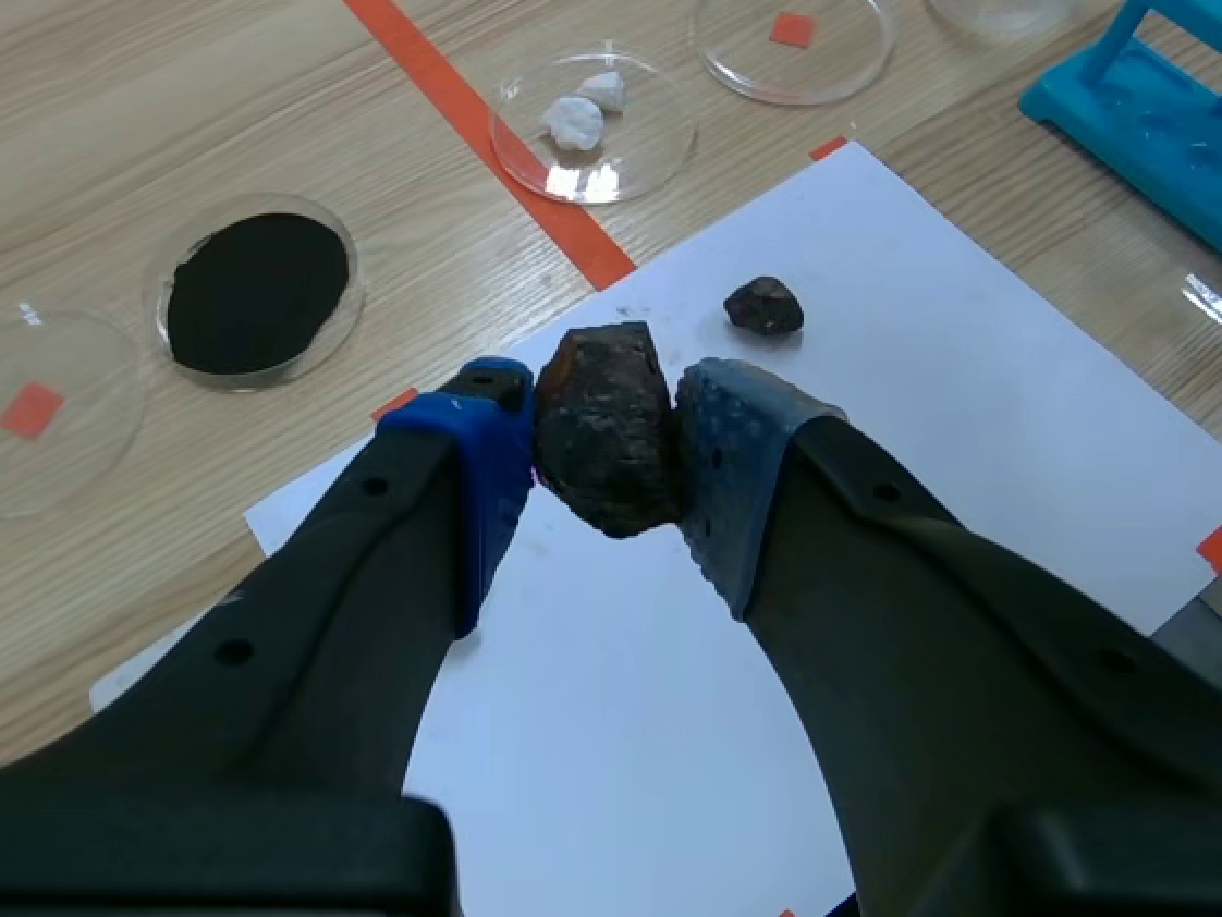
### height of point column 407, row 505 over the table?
0.191 m

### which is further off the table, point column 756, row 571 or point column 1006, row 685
Point column 1006, row 685

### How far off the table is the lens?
0.286 m

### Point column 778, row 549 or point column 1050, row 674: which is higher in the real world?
Point column 1050, row 674

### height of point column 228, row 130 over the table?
0.000 m

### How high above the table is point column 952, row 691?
0.196 m

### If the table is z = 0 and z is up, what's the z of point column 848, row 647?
0.180 m

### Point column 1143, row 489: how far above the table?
0.000 m

